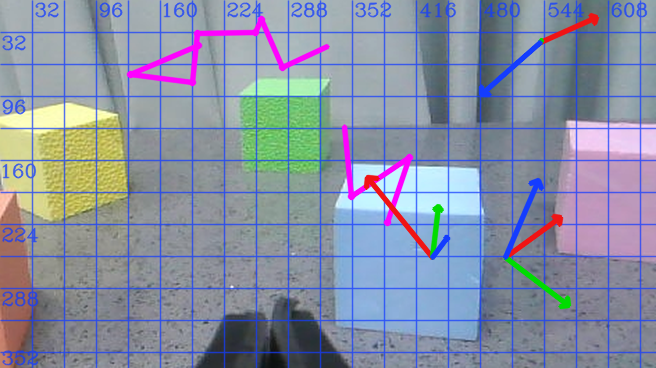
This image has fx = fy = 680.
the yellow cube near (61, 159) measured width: 8.4 cm
